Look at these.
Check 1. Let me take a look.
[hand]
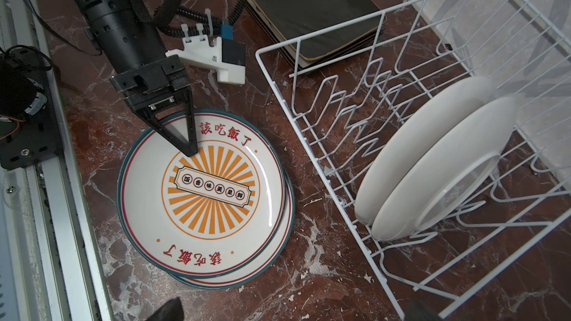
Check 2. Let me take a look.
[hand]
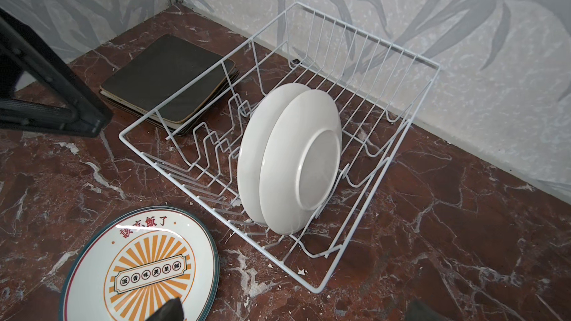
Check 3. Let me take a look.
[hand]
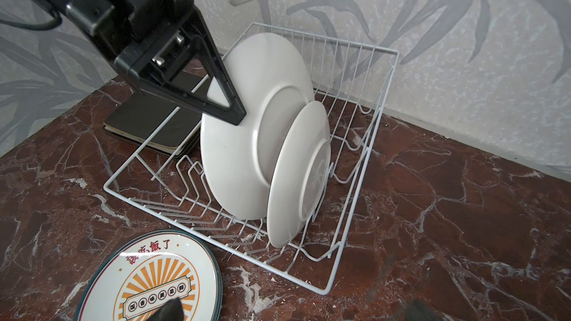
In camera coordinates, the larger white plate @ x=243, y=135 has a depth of 8 inches.
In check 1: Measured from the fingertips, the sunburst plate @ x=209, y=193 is 10 inches away.
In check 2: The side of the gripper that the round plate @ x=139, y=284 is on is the left.
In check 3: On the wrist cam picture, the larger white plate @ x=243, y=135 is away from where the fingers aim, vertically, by 1 inch up.
